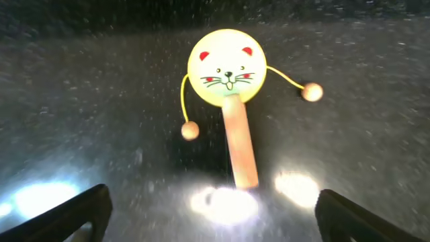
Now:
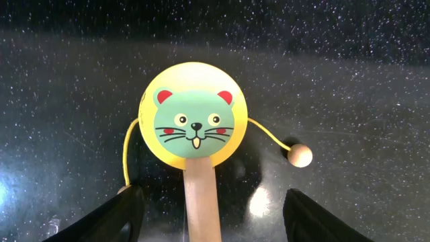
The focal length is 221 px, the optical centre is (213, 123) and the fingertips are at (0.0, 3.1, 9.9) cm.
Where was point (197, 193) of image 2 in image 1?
[232, 118]
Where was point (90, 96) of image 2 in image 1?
[154, 64]
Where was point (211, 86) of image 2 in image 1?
[236, 45]
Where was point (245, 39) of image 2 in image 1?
[260, 8]
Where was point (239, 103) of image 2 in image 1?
[258, 54]
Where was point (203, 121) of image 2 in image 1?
[233, 70]
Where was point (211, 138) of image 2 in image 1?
[240, 82]
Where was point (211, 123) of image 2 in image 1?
[239, 71]
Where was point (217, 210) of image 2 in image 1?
[248, 133]
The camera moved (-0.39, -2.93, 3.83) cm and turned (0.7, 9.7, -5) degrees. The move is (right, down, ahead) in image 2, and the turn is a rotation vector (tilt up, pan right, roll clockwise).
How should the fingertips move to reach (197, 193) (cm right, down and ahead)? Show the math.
In image 1: (232, 118)
Lens distortion: small
Without the rotation = (232, 118) rotated by (-0.7, -9.7, 5) degrees = (195, 121)
Disparity in y = 121 - 193 = -72 px
Pixels from centre = 121 - 123 = -2 px
Depth = (focal length × move down - pixels from centre × move ahead) / disparity = (221 × (-2.93) - (-2) × 3.83) / (-72) = (-647.53 - (-7.66)) / (-72) = -639.87 / (-72) = 8.9 cm
Right of the camera = (x - centre x) × depth / focal length = (197 - 213) × 8.9 / 221 = -0.6 cm
Down from the camera = (y - centre y) × depth / focal length = (193 - 123) × 8.9 / 221 = 2.8 cm
Offset = (right, down, depth) - fingertips = (-0.6, 2.8, 8.9) - (0.0, 3.1, 9.9) = (-0.6, -0.3, -1.0) cm
Is that point where the fingertips would close? yes
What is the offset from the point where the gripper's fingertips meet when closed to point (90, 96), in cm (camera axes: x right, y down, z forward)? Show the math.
In image 1: (154, 64)
Lens distortion: small
Without the rotation = (154, 64) rotated by (-0.7, -9.7, 5) degrees = (118, 57)
Disparity in y = 57 - 96 = -39 px
Pixels from centre = 57 - 123 = -66 px
Depth = (focal length × move down - pixels from centre × move ahead) / disparity = (221 × (-2.93) - (-66) × 3.83) / (-39) = (-647.53 - (-252.78)) / (-39) = -394.75 / (-39) = 10.1 cm
Right of the camera = (x - centre x) × depth / focal length = (90 - 213) × 10.1 / 221 = -5.6 cm
Down from the camera = (y - centre y) × depth / focal length = (96 - 123) × 10.1 / 221 = -1.2 cm
Offset = (right, down, depth) - fingertips = (-5.6, -1.2, 10.1) - (0.0, 3.1, 9.9) = (-5.6, -4.3, 0.2) cm
Is that point where the fingertips would close? no
